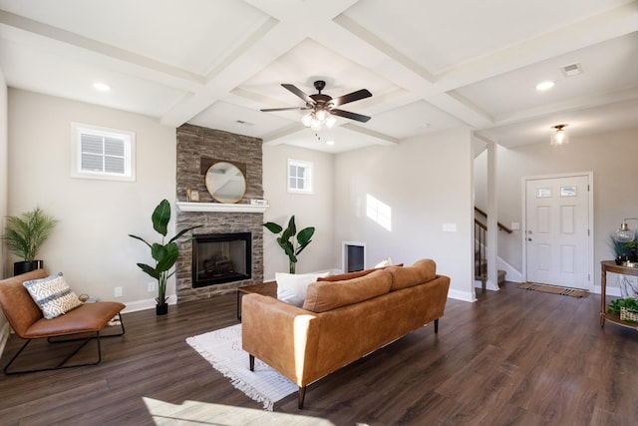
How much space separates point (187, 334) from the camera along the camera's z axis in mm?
3510

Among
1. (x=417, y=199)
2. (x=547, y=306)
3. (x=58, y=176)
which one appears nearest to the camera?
(x=58, y=176)

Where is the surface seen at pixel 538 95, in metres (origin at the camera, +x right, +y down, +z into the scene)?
(2.68, -1.43, 3.72)

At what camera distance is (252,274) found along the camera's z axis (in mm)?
5680

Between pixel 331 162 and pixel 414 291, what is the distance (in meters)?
4.67

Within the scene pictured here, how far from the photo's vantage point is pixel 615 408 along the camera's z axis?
2137 mm

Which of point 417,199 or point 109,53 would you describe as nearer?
point 109,53

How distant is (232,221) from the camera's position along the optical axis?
17.8ft

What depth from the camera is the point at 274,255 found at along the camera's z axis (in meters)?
6.11

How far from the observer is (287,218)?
6336 mm

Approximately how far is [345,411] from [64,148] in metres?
4.43

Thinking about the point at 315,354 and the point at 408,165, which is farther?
the point at 408,165

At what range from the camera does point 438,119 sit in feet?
15.2

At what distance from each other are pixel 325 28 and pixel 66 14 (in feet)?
6.46

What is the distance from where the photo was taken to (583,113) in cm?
427

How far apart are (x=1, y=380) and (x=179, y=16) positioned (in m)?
3.26

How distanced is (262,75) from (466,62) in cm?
207

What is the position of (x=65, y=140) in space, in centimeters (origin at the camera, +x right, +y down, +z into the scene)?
(-323, -93, 389)

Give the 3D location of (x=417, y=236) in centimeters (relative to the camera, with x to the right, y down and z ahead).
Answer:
(179, 44, 558)

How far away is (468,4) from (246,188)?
430 centimetres

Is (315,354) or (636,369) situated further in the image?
(636,369)

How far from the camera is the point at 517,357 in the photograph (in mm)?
2916

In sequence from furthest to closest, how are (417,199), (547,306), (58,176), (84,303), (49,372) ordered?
(417,199) > (547,306) > (58,176) > (84,303) > (49,372)
